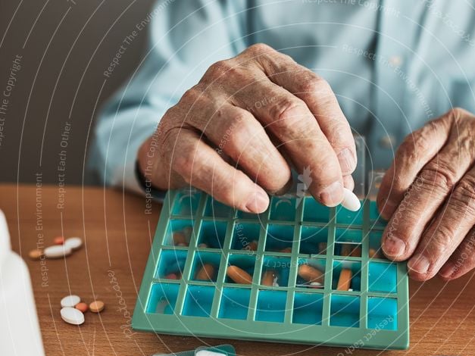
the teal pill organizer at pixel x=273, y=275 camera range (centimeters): 56.7
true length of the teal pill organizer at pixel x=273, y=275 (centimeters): 17.1
